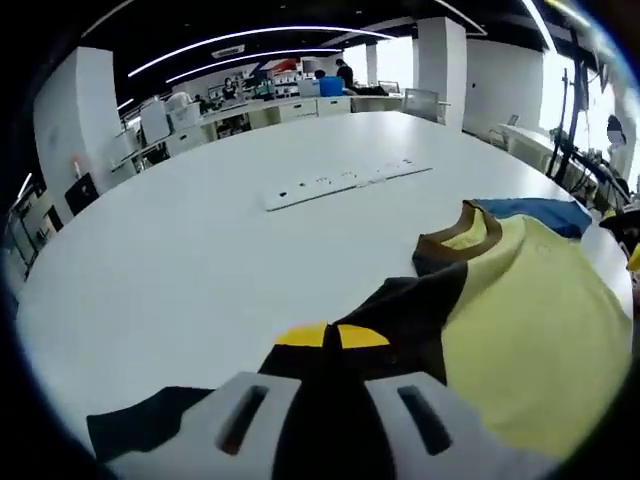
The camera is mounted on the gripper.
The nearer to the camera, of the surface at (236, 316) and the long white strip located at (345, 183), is the surface at (236, 316).
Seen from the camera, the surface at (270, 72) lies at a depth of 4.039 m.
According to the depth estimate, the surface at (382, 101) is 2.392 m from the camera.
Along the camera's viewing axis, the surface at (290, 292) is 0.164 m out.
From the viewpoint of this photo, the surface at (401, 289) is 0.126 m away.
